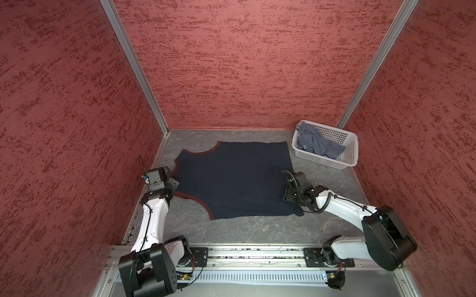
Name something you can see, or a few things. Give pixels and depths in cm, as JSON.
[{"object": "grey blue tank top", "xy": [309, 138], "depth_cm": 103.7}, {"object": "white plastic laundry basket", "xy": [326, 145], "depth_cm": 109.3}]
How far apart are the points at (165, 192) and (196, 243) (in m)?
0.336
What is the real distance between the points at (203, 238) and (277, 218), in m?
0.354
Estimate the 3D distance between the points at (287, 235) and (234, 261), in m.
0.258
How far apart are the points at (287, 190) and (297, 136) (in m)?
0.395
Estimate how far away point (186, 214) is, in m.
0.871
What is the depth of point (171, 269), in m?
0.432
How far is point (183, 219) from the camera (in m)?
0.855
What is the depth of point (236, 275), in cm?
71.7
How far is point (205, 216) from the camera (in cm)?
86.3
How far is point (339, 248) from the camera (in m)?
0.621
